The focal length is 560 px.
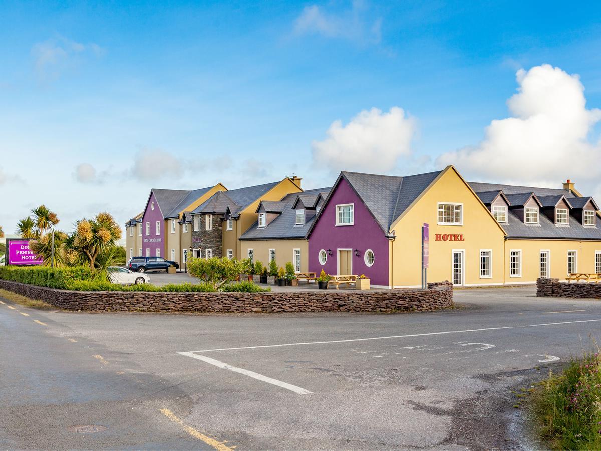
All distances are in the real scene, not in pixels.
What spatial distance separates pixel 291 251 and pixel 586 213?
2445 centimetres

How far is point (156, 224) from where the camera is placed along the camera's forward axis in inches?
2694

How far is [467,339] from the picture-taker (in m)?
14.9

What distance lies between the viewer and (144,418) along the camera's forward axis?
7566mm

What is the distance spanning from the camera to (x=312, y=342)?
14398 millimetres

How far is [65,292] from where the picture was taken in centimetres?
2353

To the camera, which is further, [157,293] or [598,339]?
[157,293]

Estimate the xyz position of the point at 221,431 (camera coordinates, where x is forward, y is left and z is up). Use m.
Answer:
(7.08, 1.00, -2.60)

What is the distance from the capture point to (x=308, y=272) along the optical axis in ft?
134

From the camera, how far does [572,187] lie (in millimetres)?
53875

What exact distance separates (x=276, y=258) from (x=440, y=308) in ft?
77.7

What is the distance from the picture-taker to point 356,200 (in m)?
37.1

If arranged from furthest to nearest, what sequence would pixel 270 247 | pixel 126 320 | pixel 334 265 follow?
1. pixel 270 247
2. pixel 334 265
3. pixel 126 320

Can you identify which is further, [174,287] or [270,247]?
[270,247]

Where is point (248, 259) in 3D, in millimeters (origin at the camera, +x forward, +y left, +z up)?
(30438, 2843, -1836)

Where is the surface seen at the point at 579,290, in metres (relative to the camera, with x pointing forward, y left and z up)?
(31.16, -15.52, -3.63)

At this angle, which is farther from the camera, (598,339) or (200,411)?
(598,339)

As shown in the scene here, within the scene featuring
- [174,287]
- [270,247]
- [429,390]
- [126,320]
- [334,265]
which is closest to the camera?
[429,390]

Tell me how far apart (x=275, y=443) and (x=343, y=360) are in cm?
537

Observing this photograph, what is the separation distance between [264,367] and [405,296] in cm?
1331

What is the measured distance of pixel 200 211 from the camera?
2174 inches

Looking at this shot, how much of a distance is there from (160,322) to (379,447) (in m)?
13.5

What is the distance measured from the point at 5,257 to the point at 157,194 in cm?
2468
